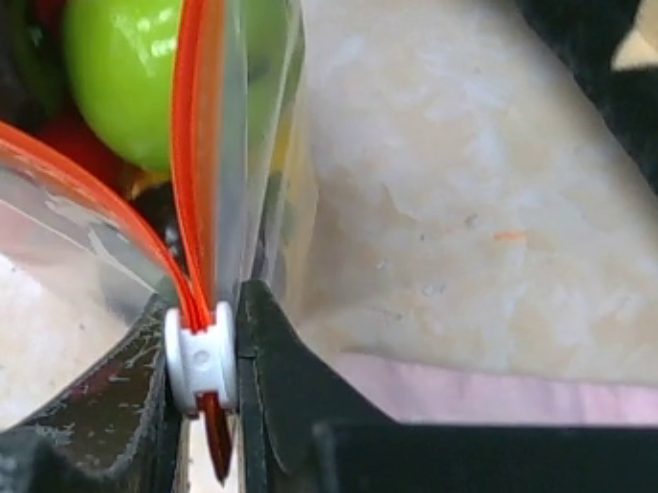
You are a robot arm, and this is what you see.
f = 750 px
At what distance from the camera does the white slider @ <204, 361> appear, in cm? Around 11.3 centimeters.
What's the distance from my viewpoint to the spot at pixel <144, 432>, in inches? Around 3.1 inches.
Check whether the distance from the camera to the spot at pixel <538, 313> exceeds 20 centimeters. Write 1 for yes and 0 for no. 1
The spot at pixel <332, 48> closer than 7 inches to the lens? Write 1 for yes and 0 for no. 0
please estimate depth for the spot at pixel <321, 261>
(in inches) Around 13.9 inches.
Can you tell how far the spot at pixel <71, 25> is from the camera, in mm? Around 198 millimeters.
